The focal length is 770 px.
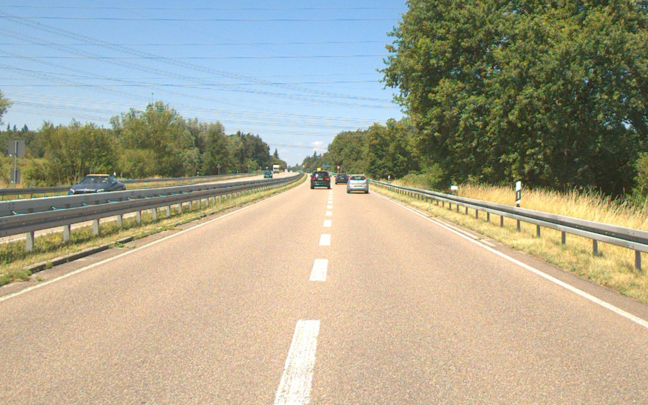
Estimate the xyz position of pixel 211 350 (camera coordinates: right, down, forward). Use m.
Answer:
(-0.98, 1.23, 6.92)

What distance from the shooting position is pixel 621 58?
34.0m

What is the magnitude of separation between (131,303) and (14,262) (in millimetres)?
4325

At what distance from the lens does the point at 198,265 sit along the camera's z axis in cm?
1320

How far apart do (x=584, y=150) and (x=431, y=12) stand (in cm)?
1138

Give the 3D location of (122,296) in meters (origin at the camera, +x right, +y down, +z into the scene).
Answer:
(-2.52, 1.12, 9.98)

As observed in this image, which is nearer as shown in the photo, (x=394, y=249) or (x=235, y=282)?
(x=235, y=282)

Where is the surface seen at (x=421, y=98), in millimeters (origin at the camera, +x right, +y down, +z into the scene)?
(5469, -5624, 43228)

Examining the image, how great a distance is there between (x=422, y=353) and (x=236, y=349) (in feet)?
5.38

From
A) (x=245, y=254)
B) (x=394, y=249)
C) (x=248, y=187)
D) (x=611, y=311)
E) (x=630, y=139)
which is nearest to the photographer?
(x=611, y=311)

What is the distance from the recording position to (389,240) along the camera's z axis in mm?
18451

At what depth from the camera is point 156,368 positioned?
628cm

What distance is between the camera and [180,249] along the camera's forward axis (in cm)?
1598

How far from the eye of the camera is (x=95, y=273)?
12.2 metres

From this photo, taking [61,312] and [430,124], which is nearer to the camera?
[61,312]

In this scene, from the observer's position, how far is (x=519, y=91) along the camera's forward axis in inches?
1474

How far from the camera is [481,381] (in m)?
5.84

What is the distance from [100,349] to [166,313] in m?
1.78

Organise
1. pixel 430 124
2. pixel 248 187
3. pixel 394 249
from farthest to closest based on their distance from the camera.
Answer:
pixel 248 187, pixel 430 124, pixel 394 249

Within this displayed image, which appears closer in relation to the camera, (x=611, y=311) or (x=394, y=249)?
(x=611, y=311)

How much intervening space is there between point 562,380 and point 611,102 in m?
31.4

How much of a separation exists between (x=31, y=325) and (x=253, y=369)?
3.06 meters

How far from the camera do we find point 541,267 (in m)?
12.9
